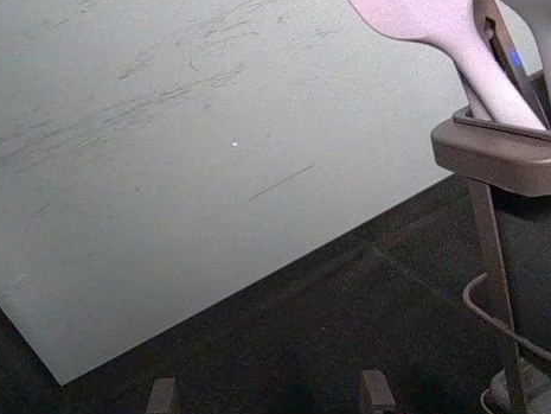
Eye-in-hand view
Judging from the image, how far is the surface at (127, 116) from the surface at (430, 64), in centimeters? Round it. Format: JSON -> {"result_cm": 50}
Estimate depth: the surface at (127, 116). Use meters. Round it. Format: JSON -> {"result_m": 0.62}
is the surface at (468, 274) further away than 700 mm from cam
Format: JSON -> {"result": false}
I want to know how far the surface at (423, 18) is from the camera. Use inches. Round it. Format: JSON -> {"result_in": 6}
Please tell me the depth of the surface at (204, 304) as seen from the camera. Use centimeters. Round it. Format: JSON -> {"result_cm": 75}
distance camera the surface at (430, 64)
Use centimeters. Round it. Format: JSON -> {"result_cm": 78}
